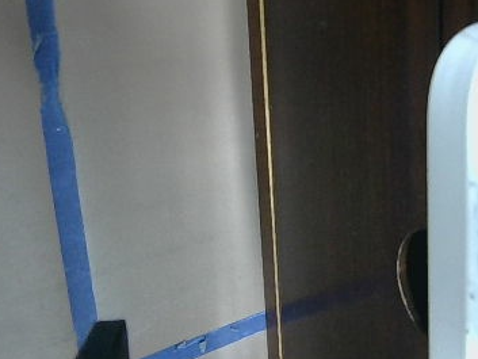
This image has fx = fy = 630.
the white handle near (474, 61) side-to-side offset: Right: 3.4 centimetres
